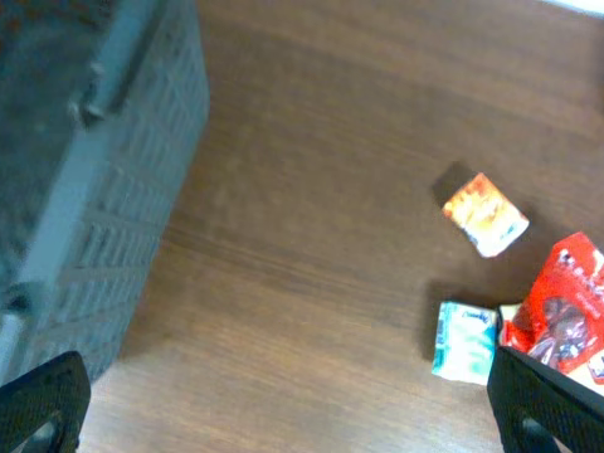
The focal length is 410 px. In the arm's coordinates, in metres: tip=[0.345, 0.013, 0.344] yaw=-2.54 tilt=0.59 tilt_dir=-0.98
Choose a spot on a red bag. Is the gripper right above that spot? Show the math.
Red bag: pixel (580, 308)
Where the gripper would land: (288, 300)
Offset right in the picture ≈ 0.278 m
Offset up in the picture ≈ -0.004 m
Picture right, in the arm's axes = (cos(yaw), sin(yaw)) = (cos(-2.54), sin(-2.54)) = (-0.824, -0.566)
Picture up, in the arm's axes = (-sin(yaw), cos(yaw)) = (0.566, -0.824)
Move = offset right × picture right + offset up × picture up = 0.278 × (-0.824, -0.566) + (-0.004) × (0.566, -0.824) = (-0.231, -0.154) m
Goal = tip + move = (0.345, 0.013) + (-0.231, -0.154) = (0.114, -0.141) m
Distance to move = √((-0.231)² + (-0.154)²) = 0.278 m
Lined up (within 0.02 m)? 0.278 ≥ 0.02, so no
